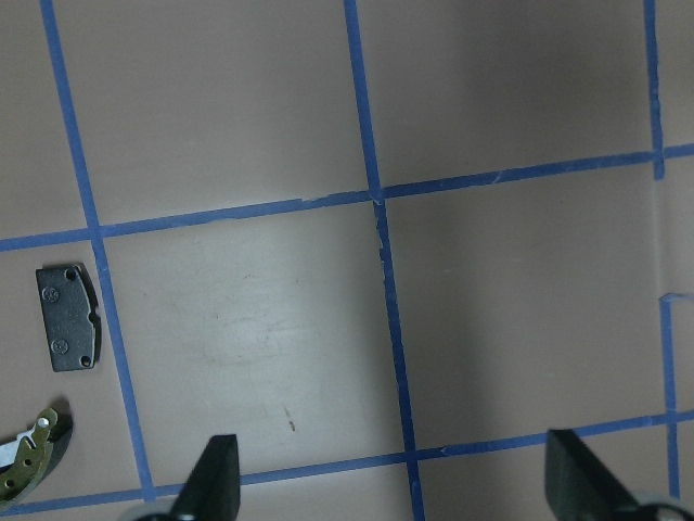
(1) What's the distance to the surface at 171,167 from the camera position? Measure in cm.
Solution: I'd say 41.8 cm.
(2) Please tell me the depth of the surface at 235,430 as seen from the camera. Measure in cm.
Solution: Looks like 45.0 cm.
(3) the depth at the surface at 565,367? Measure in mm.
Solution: Depth: 450 mm.
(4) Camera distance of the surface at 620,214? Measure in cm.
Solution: It's roughly 43.2 cm from the lens.
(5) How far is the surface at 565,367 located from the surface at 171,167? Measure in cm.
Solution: 38.3 cm or so.
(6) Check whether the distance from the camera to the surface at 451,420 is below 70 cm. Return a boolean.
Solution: true
